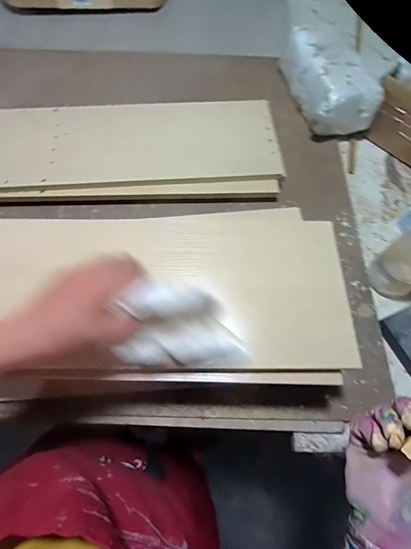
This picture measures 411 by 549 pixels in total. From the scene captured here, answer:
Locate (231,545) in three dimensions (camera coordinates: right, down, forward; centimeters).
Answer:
(9.4, 99.2, 113.0)

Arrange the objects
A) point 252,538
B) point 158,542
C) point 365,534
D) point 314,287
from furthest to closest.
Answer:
point 252,538, point 314,287, point 365,534, point 158,542

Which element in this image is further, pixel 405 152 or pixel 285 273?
pixel 405 152

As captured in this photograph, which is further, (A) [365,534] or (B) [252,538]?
(B) [252,538]

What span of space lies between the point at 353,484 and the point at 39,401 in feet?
1.303

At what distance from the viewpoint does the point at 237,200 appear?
1.893 feet

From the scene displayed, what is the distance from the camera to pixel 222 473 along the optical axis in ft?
4.103

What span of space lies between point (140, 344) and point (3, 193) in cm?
44.4

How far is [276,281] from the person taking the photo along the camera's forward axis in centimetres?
42.5

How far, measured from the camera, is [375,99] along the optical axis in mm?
594

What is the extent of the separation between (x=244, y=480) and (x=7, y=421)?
1083mm

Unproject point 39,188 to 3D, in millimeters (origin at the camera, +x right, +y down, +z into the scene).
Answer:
(-295, -152, 546)

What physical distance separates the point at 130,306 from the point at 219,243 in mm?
197

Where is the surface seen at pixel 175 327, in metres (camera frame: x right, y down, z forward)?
(-0.030, 0.052, 0.303)

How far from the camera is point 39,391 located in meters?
0.426

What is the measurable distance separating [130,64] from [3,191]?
0.423m

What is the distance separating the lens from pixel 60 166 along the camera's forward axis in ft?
1.851

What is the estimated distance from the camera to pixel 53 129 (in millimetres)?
584

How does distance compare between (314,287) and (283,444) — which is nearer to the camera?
(314,287)

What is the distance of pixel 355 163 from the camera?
651 mm

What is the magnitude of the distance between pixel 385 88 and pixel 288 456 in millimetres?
1206

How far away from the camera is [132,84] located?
28.27 inches

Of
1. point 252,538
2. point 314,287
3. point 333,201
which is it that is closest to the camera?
point 314,287
